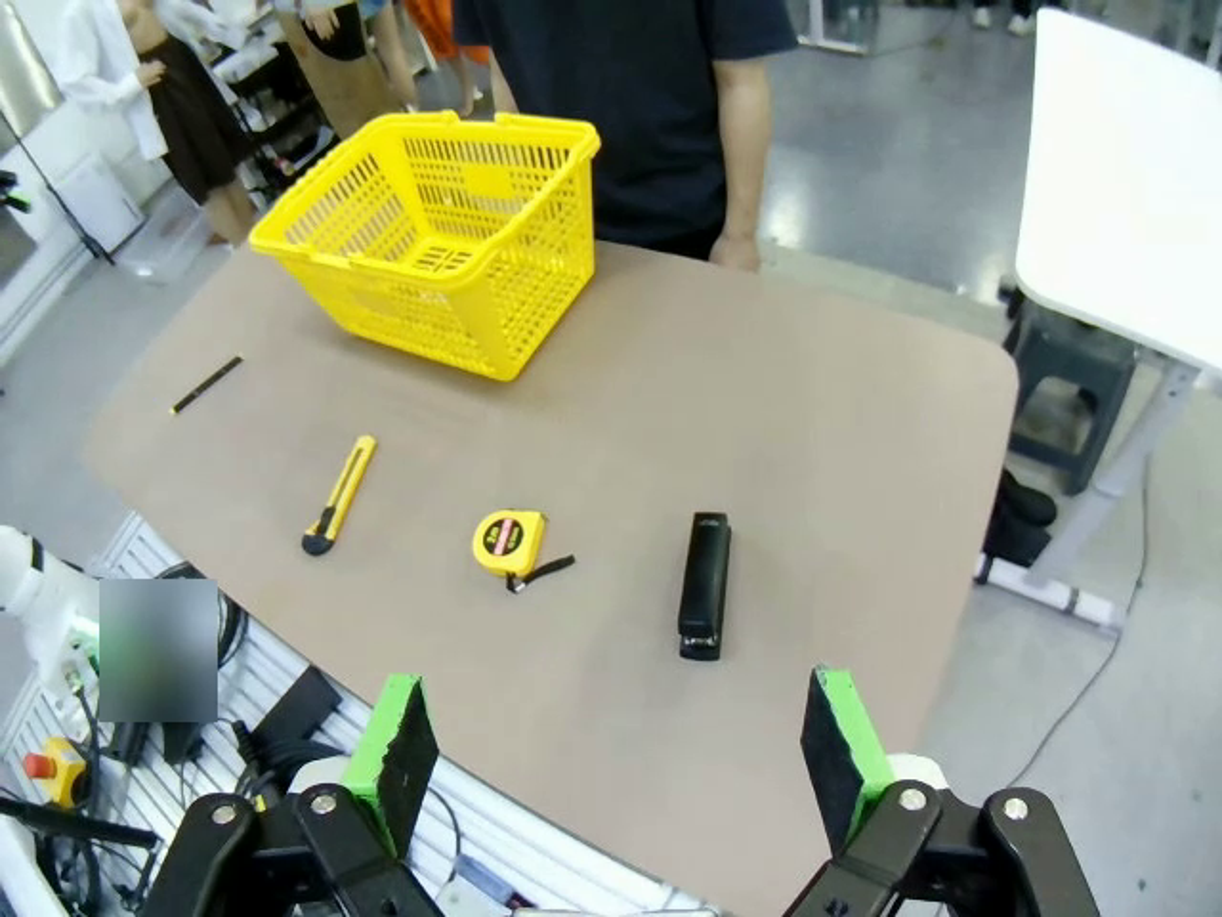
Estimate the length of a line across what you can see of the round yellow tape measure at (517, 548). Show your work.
Physical span: about 7.1 cm
Edge pixels: (493, 514), (538, 576)
Span in pixels = sqrt((538 - 493)^2 + (576 - 514)^2) = 77 px
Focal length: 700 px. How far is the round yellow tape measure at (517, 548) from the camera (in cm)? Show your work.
Distance from the camera = focal length * physical span / span in pixels = 700 * 7.1 / 77 = 64.5 cm
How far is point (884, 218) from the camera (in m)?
2.113
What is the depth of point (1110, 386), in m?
1.212
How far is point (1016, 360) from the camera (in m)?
1.327
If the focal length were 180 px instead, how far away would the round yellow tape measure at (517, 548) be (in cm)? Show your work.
Distance from the camera = focal length * physical span / span in pixels = 180 * 7.1 / 77 = 16.6 cm
